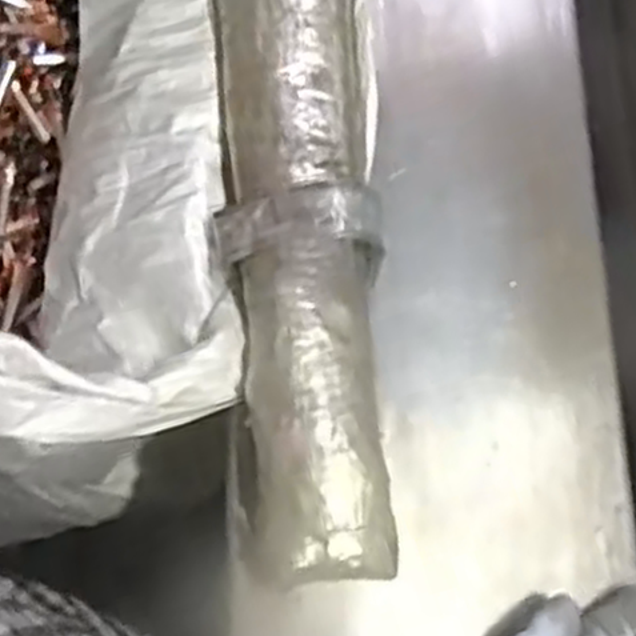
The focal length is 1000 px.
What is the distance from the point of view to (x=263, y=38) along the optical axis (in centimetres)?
63.8

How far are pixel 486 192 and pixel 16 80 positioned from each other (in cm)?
43.7

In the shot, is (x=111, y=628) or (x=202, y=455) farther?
(x=202, y=455)

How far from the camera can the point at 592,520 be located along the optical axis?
0.64m

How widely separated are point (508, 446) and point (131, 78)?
361mm

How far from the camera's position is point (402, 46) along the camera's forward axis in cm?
70.8

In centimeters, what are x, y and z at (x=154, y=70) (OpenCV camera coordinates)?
(-11.6, -17.6, 69.4)

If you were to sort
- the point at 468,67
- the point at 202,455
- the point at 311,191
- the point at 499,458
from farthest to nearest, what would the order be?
1. the point at 202,455
2. the point at 468,67
3. the point at 499,458
4. the point at 311,191

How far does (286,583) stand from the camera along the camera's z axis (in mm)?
572

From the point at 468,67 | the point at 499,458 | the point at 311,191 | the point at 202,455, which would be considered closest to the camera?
the point at 311,191

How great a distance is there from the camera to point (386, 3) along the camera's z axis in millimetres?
715

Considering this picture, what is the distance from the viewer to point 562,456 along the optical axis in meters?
0.65

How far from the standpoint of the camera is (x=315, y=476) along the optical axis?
569 millimetres

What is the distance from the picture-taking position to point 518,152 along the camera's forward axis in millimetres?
704

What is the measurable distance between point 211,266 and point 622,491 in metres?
0.29

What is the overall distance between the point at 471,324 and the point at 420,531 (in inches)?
5.41

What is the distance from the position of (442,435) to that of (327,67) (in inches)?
9.72

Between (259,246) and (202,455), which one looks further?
(202,455)

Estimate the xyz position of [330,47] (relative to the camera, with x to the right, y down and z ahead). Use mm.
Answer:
(8, -177, 646)

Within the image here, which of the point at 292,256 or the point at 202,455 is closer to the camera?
the point at 292,256

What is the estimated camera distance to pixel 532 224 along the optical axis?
0.69 metres

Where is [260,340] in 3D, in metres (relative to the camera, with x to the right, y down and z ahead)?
(-0.035, 0.013, 0.604)

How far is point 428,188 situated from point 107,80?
24.8cm
